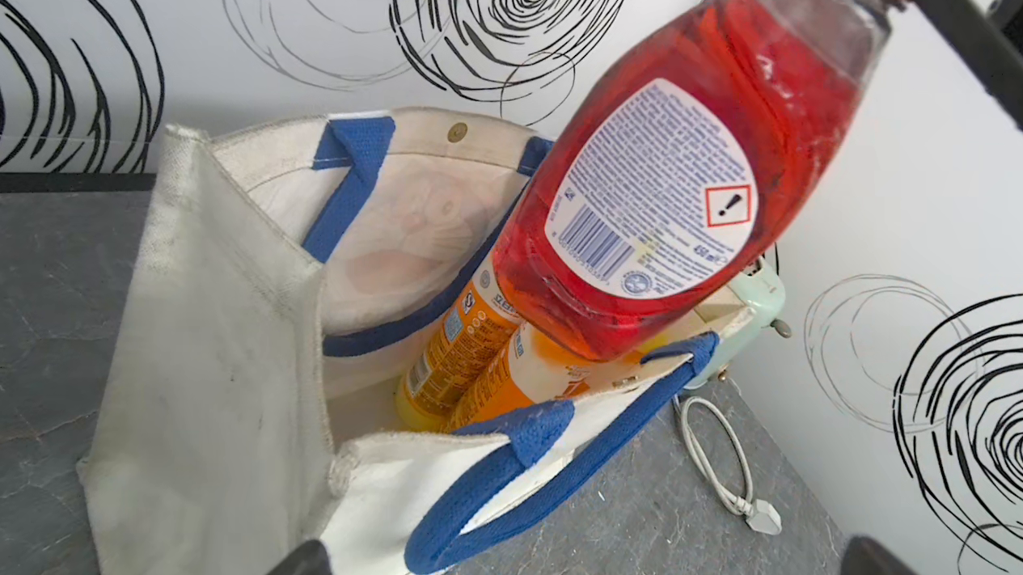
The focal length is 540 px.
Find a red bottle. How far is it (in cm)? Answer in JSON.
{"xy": [695, 149], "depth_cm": 17.6}
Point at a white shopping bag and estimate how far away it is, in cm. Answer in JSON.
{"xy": [323, 226], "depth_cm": 27.9}
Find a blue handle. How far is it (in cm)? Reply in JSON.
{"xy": [437, 547], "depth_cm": 22.4}
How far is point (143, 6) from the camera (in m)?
0.39
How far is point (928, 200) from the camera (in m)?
0.67
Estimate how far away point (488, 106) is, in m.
0.69
